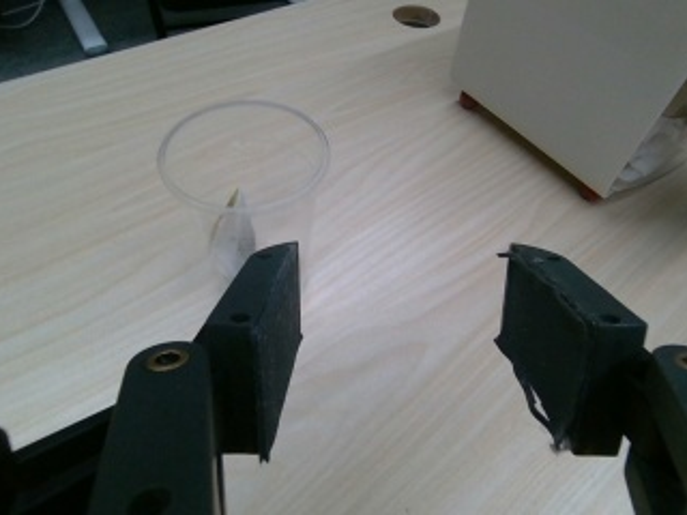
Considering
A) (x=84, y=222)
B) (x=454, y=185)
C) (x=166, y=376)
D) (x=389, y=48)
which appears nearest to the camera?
(x=166, y=376)

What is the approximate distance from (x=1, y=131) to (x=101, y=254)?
147 mm

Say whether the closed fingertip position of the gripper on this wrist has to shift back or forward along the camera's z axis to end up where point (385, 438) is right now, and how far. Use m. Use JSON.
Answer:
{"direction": "forward", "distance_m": 0.106}

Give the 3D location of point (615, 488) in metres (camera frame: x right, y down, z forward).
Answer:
(0.126, 0.107, 0.209)

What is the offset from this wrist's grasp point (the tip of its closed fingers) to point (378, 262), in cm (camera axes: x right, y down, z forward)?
(0.7, -0.4, 16.8)

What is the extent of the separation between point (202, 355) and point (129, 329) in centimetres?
20.0

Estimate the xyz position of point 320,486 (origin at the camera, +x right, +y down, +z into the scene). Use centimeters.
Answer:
(-1.0, 10.1, 20.6)

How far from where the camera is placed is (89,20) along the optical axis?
157.7cm

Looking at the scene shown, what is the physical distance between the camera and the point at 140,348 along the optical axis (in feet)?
0.80

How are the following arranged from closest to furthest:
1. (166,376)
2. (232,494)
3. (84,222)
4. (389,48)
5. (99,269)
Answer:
(166,376) → (232,494) → (99,269) → (84,222) → (389,48)

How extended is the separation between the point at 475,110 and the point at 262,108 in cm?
22.6

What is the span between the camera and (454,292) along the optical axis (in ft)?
0.89

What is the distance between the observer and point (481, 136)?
361mm

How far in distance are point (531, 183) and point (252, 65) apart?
254mm

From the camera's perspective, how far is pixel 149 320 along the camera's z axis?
252 mm

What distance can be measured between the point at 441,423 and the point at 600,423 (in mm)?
158

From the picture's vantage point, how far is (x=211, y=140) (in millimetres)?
218

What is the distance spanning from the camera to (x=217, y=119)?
21.4 centimetres

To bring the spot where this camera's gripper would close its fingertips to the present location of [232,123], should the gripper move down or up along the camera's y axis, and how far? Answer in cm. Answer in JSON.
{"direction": "up", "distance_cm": 7.0}

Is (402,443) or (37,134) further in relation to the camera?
(37,134)

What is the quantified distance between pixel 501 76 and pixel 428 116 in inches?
2.56

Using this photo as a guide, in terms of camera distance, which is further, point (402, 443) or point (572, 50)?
point (572, 50)

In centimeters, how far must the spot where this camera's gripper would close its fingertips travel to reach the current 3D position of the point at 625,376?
5.2

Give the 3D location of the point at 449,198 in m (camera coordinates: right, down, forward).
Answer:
(0.073, -0.041, 0.318)

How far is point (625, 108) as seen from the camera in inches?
10.32

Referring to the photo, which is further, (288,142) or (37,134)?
(37,134)

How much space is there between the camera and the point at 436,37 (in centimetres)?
45.3
